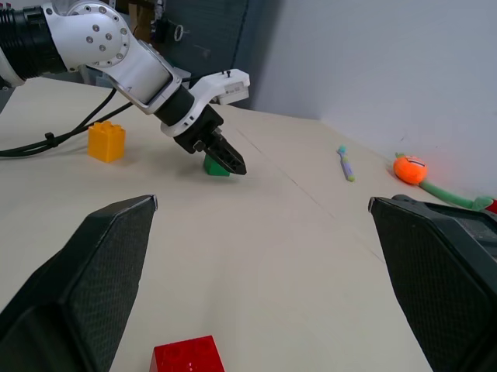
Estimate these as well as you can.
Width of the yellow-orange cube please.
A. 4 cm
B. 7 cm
A
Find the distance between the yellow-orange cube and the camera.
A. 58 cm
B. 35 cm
B
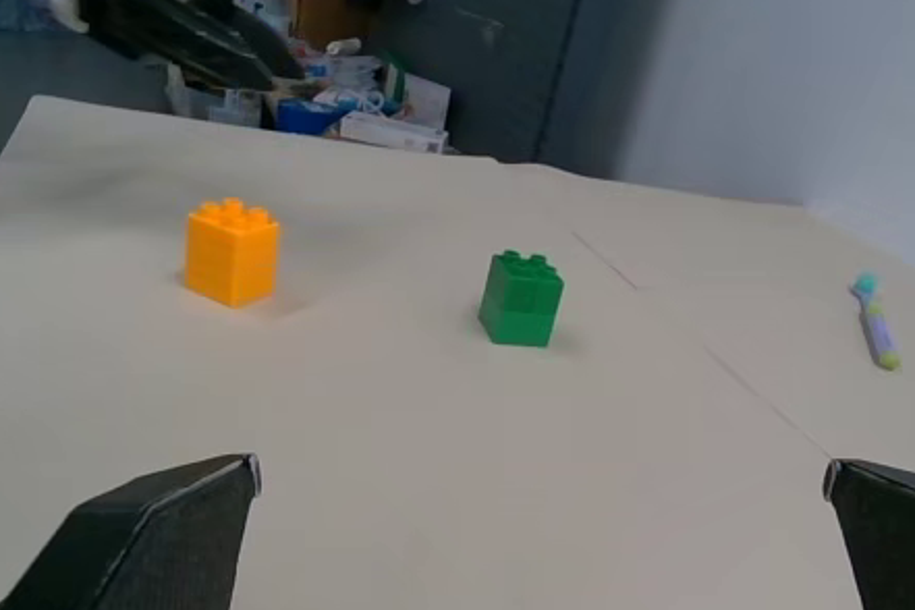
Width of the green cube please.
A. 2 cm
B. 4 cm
B
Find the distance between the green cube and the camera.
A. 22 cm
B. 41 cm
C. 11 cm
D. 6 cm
B
